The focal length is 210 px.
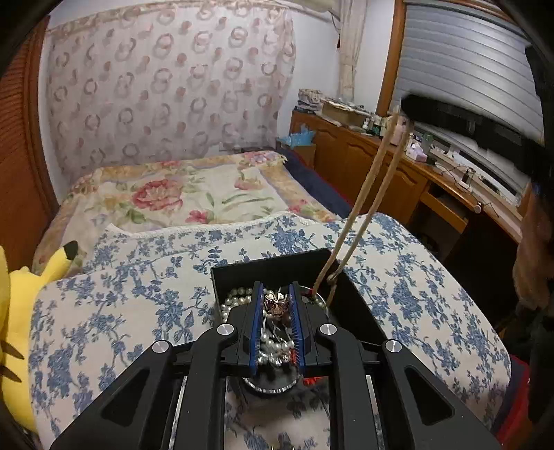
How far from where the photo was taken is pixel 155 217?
2.398ft

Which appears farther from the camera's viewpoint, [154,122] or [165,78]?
[154,122]

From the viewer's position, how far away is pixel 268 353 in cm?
16.7

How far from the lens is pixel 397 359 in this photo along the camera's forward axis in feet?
0.187

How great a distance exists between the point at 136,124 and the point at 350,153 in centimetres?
178.5

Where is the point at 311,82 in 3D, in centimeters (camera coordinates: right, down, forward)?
(36.2, -161.2, 180.5)

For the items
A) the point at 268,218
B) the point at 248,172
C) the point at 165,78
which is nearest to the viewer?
the point at 268,218

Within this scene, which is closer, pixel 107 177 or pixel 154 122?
pixel 107 177

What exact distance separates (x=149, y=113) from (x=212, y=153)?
751 mm

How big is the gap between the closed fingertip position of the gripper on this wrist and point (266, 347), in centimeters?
7.9

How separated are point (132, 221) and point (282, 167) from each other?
2.806ft

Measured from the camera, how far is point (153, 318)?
0.191m

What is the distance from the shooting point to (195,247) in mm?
628

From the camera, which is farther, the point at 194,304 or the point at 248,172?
the point at 248,172

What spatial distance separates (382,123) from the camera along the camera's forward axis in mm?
1459

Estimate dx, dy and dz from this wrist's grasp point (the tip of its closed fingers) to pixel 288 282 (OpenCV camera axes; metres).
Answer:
(0.013, 0.018, 0.105)

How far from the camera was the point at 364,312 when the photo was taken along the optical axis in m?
0.179

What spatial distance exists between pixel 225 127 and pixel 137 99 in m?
0.877

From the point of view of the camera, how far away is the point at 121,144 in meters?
1.345

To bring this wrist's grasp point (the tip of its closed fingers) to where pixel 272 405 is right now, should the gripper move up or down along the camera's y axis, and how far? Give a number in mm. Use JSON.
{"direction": "down", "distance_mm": 118}

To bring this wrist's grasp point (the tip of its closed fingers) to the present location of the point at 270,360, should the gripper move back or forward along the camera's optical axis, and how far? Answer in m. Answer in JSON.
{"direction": "forward", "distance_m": 0.030}

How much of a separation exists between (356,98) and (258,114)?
0.987 meters

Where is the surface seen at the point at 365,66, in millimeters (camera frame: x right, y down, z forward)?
(849, -1619, 1434)

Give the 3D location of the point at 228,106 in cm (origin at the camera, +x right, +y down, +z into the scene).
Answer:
(-43.3, -116.4, 163.5)

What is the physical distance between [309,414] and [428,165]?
5.089 ft

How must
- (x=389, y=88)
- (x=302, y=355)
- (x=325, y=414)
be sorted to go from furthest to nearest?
(x=389, y=88), (x=325, y=414), (x=302, y=355)

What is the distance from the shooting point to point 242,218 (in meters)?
0.802
